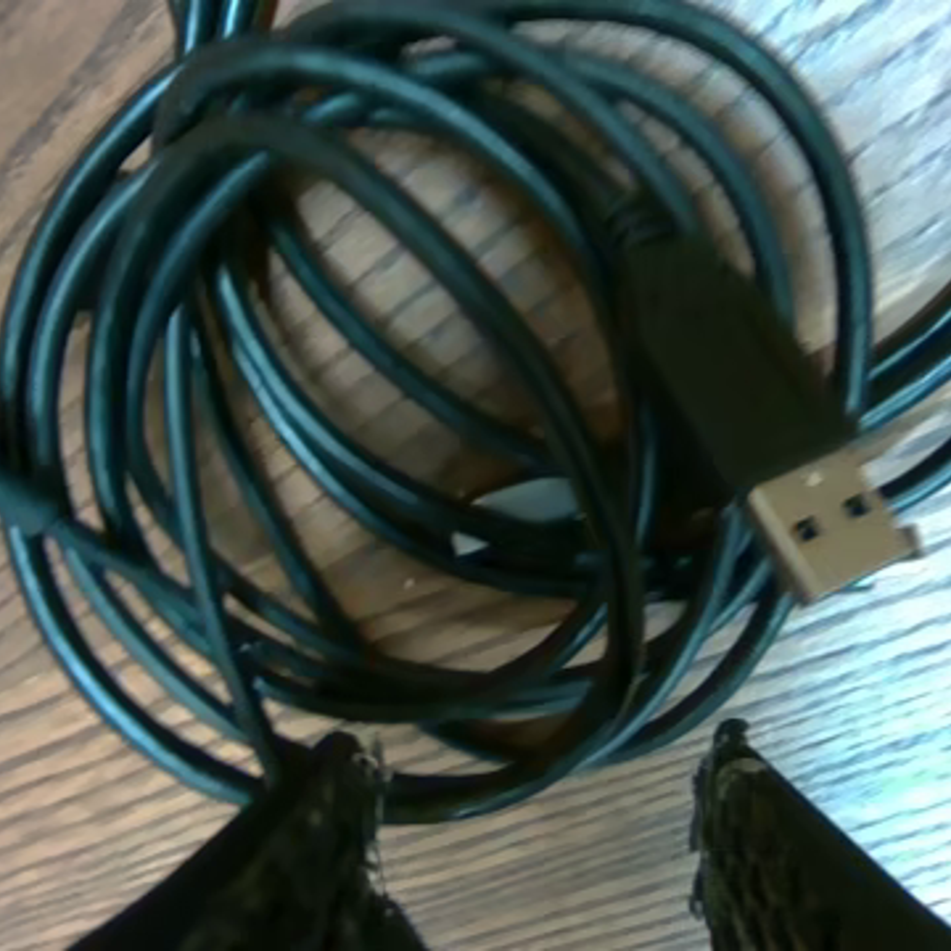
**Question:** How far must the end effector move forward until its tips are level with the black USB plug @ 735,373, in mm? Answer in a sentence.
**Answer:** Counting only the direction the gripper points, the black USB plug @ 735,373 is ahead of the jaw tips by 18 millimeters.

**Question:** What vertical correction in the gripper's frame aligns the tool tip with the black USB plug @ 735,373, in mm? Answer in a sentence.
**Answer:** The gripper's vertical error to the black USB plug @ 735,373, expressed in its own frame, is 41 millimeters up.

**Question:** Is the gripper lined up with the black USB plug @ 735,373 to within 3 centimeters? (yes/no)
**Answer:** No

